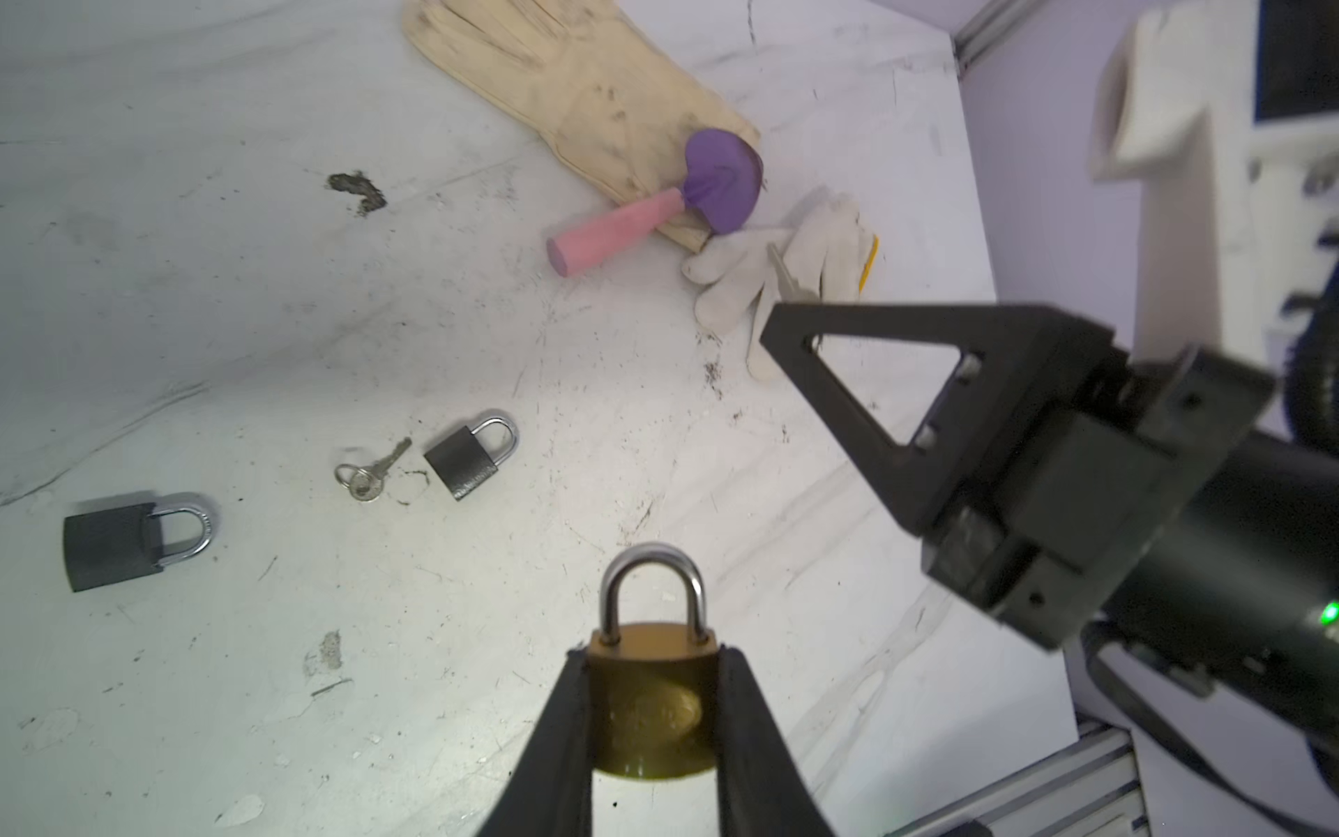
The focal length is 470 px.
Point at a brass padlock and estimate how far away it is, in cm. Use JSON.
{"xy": [653, 660], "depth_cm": 8.3}
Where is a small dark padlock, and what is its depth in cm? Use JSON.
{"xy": [462, 463], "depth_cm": 27.1}
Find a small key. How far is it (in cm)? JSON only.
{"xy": [365, 480], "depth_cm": 26.1}
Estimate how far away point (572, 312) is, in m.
0.32
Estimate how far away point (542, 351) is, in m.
0.31
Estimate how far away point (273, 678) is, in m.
0.23
